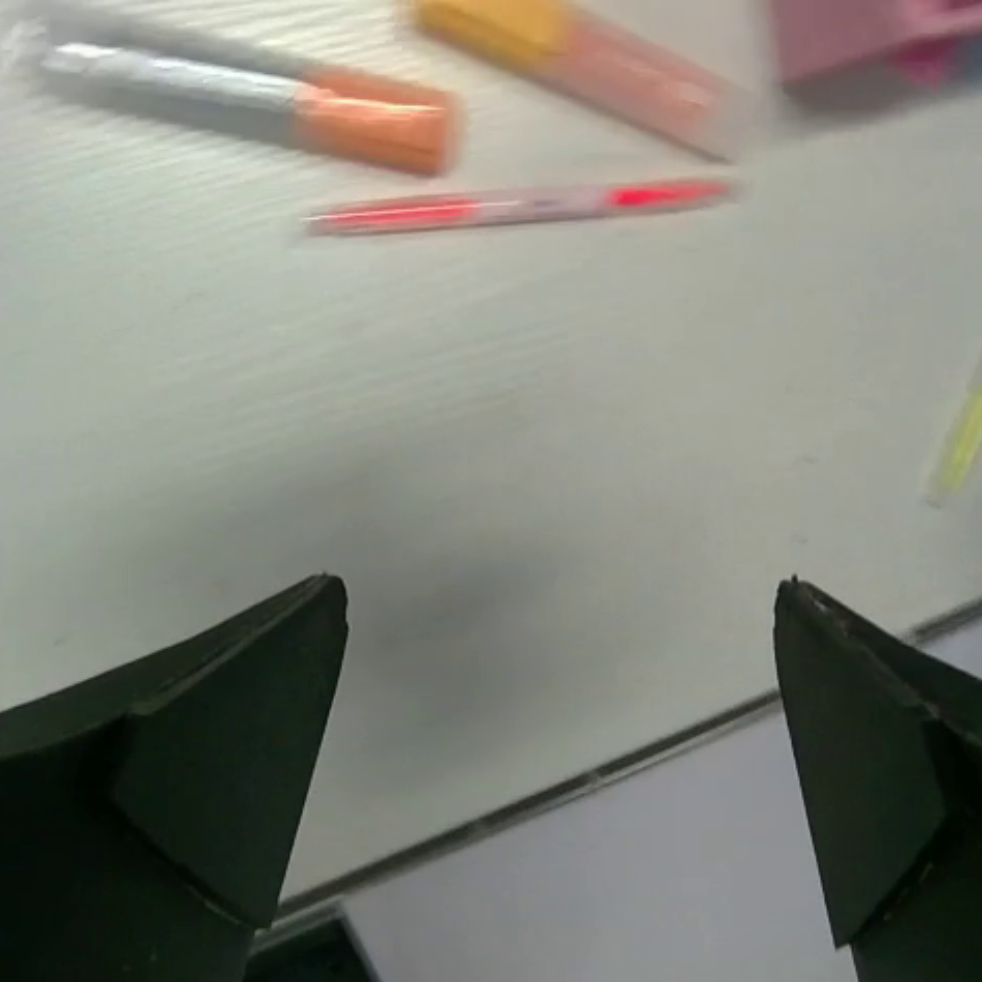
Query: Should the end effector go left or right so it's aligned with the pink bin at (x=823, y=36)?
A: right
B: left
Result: A: right
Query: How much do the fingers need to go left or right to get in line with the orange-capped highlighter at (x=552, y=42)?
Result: left: 0.6 centimeters
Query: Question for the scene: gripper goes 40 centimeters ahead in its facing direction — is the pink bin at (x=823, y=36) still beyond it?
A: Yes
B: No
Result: B: No
